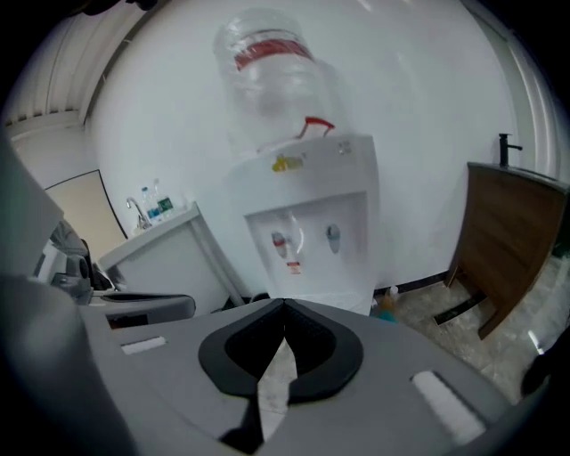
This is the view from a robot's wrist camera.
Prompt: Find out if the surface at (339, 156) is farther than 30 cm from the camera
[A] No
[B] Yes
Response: A

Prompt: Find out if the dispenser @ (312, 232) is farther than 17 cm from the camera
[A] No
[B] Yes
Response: B

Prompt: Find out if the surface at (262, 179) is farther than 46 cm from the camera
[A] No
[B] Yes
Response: A

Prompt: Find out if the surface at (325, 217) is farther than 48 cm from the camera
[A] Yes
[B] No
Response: B

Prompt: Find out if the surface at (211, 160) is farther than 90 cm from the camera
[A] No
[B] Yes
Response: A

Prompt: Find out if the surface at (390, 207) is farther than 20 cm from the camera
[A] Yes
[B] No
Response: A

